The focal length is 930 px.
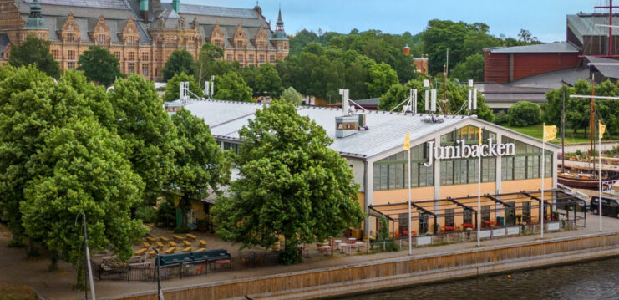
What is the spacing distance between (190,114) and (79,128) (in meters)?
16.3

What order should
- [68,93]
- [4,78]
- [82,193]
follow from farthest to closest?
[4,78] → [68,93] → [82,193]

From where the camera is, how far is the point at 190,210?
6712 cm

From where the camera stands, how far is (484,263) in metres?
59.5

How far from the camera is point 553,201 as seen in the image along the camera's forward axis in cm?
6954

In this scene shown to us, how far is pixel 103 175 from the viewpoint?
49910mm

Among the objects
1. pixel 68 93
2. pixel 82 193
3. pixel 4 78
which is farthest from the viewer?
pixel 4 78

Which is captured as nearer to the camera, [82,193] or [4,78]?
[82,193]

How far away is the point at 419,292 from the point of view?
55.6 metres

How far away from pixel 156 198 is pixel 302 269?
1673 centimetres

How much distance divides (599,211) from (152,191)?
111ft

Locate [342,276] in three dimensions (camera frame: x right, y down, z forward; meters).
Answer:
(1.88, 7.30, 53.82)

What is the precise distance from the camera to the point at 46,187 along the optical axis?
4861cm

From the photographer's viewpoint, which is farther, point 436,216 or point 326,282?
point 436,216

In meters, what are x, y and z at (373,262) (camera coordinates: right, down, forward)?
(3.86, 6.76, 55.77)

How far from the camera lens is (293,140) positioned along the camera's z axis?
56965 millimetres

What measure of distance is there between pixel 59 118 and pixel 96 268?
9202 millimetres

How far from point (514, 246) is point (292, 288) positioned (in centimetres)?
1691

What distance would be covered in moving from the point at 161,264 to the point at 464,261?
19.0m

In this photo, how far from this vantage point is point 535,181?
70984 mm

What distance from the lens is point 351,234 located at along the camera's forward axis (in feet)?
208

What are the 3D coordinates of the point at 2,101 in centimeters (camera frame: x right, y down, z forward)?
(-1967, -310, 6071)
